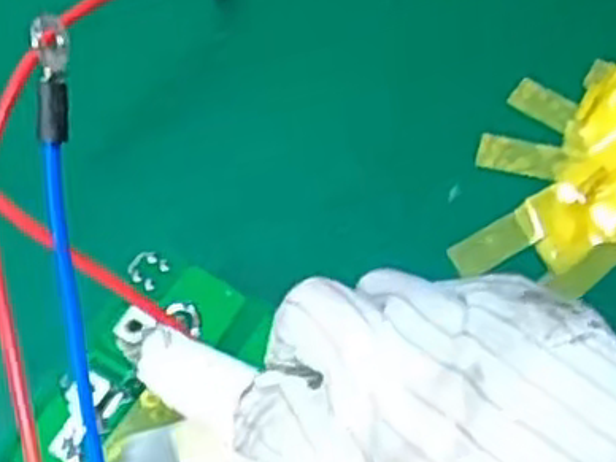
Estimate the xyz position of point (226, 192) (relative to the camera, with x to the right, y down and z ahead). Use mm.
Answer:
(-32, -15, 411)

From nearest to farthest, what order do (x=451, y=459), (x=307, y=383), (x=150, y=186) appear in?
(x=451, y=459) → (x=307, y=383) → (x=150, y=186)

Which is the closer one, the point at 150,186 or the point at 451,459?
the point at 451,459

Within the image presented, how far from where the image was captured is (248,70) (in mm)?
435

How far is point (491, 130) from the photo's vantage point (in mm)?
428

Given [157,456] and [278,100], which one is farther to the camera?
[278,100]

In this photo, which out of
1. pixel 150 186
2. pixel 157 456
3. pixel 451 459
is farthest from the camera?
pixel 150 186

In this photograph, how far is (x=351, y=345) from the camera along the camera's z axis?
0.256 m

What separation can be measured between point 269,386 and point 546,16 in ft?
0.863

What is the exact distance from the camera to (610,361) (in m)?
0.251

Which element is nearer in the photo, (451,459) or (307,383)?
(451,459)

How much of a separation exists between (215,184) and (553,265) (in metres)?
0.136

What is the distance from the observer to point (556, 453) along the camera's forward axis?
234mm

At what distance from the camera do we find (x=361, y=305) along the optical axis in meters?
0.263

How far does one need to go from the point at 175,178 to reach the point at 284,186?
0.142 feet

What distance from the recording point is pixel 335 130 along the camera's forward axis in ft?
1.393

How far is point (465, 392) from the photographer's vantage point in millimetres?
237

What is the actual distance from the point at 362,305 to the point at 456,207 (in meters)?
0.158

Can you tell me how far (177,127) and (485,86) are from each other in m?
0.130

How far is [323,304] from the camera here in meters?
0.266

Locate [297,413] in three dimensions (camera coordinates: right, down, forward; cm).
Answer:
(-0.2, 4.4, 25.4)

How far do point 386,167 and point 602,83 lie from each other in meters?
0.097

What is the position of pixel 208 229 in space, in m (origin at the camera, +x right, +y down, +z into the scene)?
(-0.038, -0.001, 0.403)
